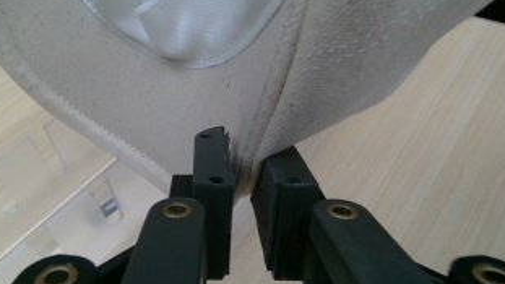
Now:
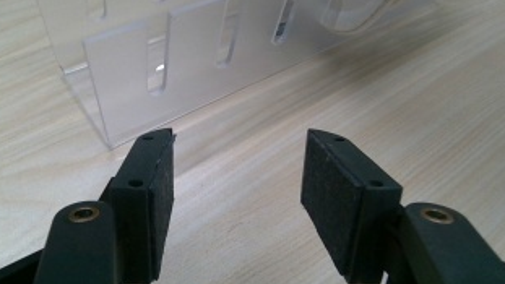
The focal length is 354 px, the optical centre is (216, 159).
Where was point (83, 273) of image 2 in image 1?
on the gripper
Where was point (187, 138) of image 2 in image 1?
out of view
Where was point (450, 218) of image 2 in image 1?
on the gripper
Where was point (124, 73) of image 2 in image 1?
out of view
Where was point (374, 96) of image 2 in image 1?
hidden
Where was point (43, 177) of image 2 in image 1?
out of view
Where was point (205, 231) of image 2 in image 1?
out of view
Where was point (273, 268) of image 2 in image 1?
out of view
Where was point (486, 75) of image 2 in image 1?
hidden
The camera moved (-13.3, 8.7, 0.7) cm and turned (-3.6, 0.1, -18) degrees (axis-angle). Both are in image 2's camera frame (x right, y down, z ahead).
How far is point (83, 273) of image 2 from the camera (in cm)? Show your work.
In image 1: it moves with the camera, so can't triangulate
Depth by eye ~ 5.8 cm
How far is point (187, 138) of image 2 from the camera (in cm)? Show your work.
In image 1: out of view, so can't triangulate
Depth by eye ~ 19.2 cm
